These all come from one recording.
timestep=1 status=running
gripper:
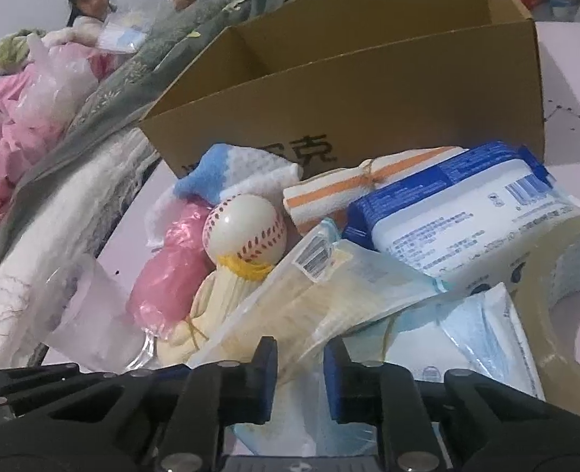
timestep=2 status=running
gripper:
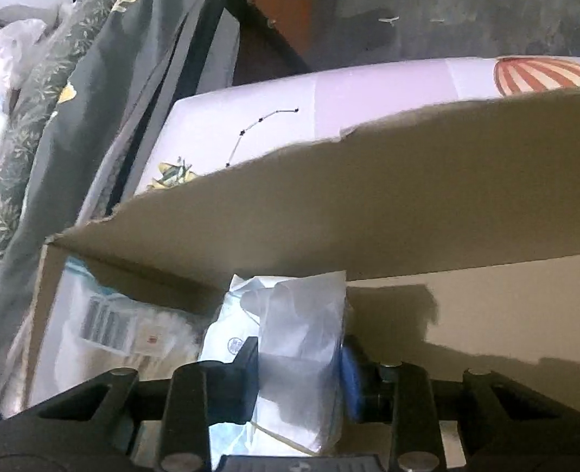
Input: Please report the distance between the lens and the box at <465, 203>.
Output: 121 millimetres
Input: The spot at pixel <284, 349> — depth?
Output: 126 millimetres
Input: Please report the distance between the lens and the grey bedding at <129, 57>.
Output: 425 millimetres
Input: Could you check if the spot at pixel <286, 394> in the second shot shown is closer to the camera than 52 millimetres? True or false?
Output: False
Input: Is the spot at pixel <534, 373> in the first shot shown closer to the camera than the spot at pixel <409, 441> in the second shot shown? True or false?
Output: False
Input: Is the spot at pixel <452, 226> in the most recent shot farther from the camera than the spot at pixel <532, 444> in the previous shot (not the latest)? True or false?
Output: True
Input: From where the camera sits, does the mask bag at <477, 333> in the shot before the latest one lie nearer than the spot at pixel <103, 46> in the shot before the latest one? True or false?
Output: True
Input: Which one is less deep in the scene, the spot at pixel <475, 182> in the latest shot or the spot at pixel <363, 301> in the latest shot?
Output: The spot at pixel <475, 182> in the latest shot
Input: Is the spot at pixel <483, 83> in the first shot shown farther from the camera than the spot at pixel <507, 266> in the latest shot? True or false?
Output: True
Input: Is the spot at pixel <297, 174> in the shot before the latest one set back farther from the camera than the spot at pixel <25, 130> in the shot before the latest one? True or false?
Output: False
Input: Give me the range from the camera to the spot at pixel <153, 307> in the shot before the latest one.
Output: 264 millimetres
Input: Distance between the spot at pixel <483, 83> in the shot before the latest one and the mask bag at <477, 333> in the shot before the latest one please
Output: 167 millimetres
